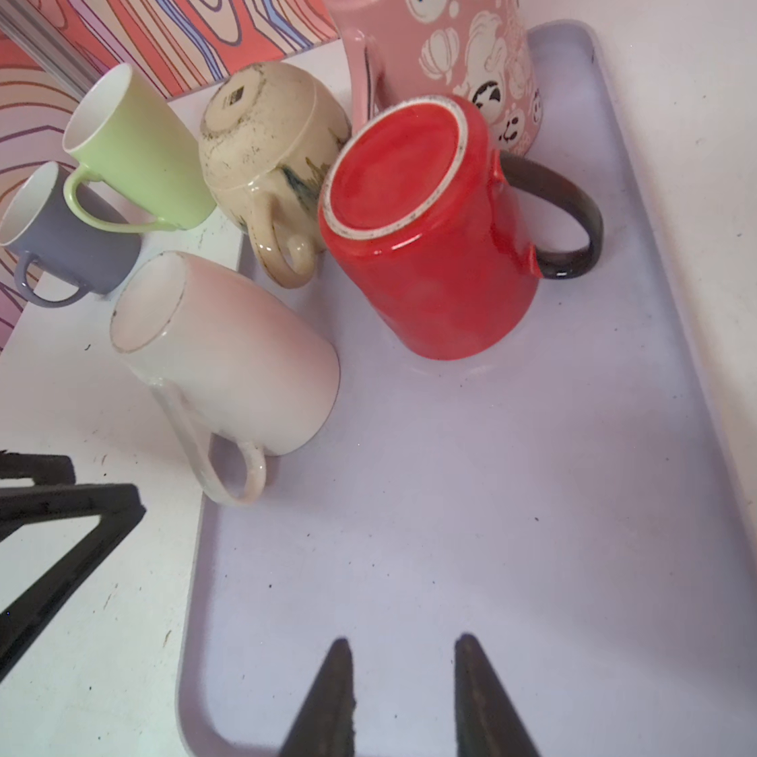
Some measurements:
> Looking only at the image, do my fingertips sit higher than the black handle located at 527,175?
No.
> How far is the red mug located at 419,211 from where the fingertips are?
0.142 metres.
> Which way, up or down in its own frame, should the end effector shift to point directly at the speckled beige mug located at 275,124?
Up.
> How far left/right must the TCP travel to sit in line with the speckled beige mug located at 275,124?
Left 0.065 metres.
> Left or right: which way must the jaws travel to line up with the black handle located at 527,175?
Right.
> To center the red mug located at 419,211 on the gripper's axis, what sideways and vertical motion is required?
Right 0.011 metres, up 0.071 metres.
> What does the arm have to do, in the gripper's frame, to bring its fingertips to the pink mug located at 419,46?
Right 0.014 metres, up 0.131 metres, forward 0.191 metres.
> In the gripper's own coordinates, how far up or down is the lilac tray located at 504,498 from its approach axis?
Down 0.042 metres.
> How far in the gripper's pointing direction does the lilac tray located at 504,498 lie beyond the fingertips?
0.103 metres.
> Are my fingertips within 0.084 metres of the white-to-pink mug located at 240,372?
No.
